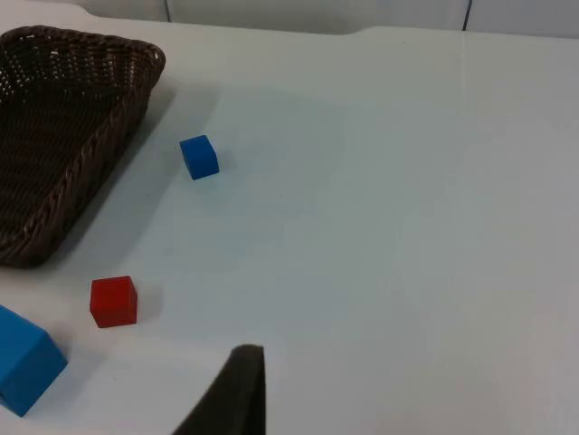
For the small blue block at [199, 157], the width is 30 mm.
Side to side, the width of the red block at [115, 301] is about 35 mm.
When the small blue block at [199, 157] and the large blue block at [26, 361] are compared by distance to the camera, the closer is the large blue block.
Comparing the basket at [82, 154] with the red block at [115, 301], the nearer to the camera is the red block.
